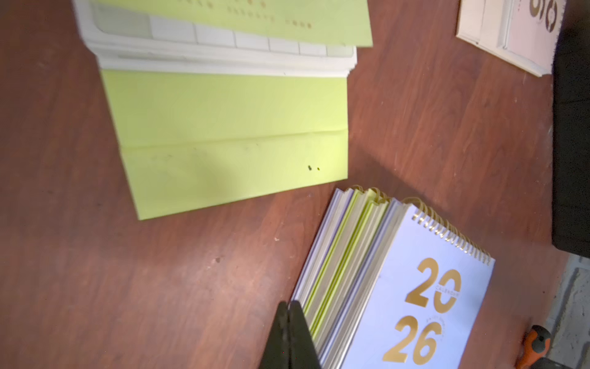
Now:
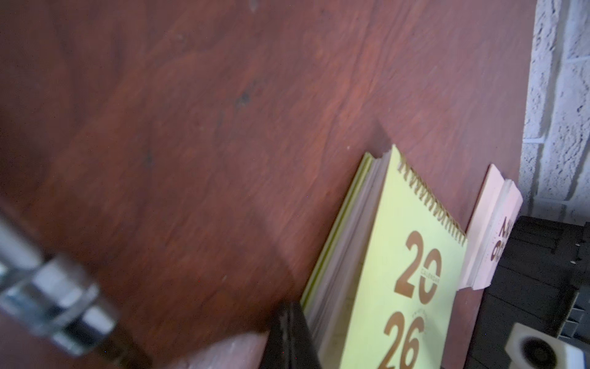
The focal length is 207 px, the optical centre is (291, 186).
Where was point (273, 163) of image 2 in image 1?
out of view
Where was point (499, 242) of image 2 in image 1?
[540, 7]
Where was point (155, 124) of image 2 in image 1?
out of view
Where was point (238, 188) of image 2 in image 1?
out of view
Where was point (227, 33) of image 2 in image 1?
out of view
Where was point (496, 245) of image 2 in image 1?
[536, 10]
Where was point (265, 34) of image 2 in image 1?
out of view
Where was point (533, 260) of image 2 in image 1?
out of view
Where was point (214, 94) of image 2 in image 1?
out of view
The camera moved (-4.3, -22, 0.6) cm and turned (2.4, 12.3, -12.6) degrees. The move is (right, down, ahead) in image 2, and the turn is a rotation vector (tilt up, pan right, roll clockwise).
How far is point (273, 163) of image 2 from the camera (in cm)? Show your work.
Same point in image 1: out of view, so can't triangulate
Depth by eye ≈ 7.8 cm
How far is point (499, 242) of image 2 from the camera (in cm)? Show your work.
Same point in image 1: (540, 7)
Lens distortion: small, but non-square pixels can throw off triangulation
Depth by eye ≈ 33.5 cm
